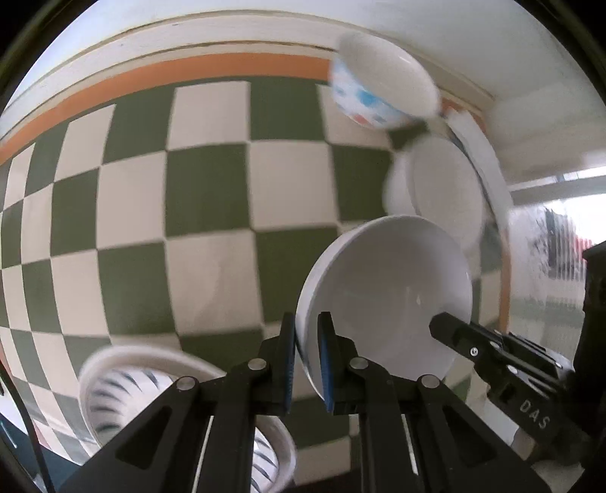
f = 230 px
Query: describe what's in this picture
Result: A black gripper holds a white bowl or cup by its rim, with other bowls and cups around it on a checkered surface, seen through a wide-angle camera.
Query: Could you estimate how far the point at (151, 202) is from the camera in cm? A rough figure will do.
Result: 18 centimeters
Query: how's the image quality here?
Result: a bit soft, with wide-angle distortion
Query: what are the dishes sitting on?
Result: a green and off-white checkered surface
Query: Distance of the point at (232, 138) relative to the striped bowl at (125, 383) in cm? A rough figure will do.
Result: 26 centimeters
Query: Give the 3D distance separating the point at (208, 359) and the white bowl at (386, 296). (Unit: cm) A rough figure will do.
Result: 17 centimeters
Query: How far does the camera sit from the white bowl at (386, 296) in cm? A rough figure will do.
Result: 16 centimeters
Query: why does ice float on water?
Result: Water expands as it freezes, so ice is less dense than liquid water.
